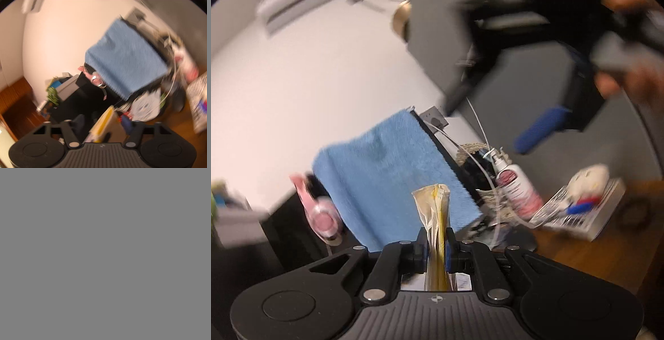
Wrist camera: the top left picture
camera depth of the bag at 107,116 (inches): 7.9
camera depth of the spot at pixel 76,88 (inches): 31.5
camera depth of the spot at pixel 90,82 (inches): 26.8
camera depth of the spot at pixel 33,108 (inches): 80.3
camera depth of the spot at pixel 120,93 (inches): 20.8
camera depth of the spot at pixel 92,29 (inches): 23.1
